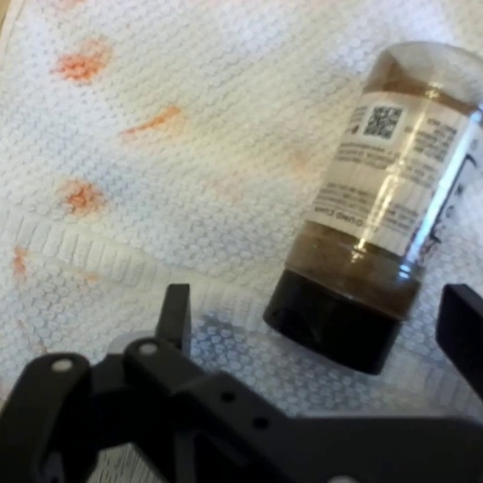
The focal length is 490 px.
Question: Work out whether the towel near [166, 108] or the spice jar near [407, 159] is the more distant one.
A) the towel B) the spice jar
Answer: A

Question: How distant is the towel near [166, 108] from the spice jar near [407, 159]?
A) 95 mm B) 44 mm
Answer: A

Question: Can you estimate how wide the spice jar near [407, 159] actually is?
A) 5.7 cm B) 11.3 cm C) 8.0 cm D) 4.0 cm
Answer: D

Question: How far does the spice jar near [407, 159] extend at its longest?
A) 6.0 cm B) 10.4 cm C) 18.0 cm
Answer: B

